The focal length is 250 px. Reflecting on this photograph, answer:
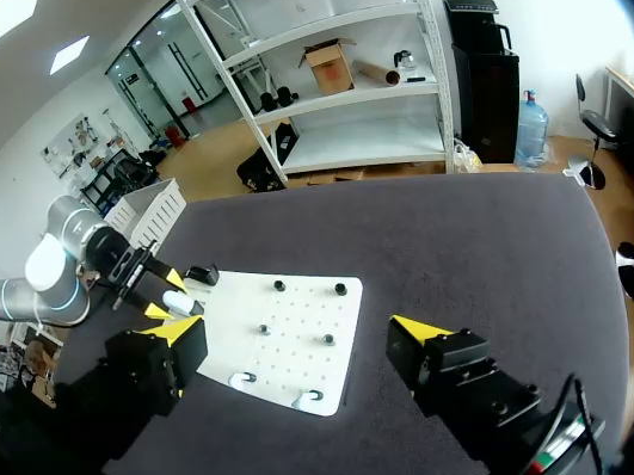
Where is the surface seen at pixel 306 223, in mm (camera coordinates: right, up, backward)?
(-17, 21, -391)

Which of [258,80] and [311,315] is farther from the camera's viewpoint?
[258,80]

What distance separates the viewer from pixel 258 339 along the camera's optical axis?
0.920 feet

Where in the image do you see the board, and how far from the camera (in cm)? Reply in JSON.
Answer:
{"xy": [295, 313], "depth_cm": 28.9}

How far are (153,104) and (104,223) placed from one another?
4571 mm

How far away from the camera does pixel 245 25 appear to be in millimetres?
1238

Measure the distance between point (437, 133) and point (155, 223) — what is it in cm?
159.1

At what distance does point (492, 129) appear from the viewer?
1.097m

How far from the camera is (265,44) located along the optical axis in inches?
38.51

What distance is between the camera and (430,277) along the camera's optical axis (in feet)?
0.877

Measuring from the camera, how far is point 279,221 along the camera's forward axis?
41.5 cm

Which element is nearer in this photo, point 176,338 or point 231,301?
point 176,338

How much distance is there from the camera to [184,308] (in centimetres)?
28.7

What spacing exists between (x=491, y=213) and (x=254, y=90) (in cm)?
362.2

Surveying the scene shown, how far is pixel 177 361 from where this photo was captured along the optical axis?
0.238 ft

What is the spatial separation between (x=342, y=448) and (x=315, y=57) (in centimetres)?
134.6

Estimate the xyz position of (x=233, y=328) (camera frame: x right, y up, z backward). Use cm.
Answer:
(-10.7, -11.9, -30.0)

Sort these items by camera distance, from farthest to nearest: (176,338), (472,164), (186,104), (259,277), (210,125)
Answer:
1. (210,125)
2. (186,104)
3. (472,164)
4. (259,277)
5. (176,338)
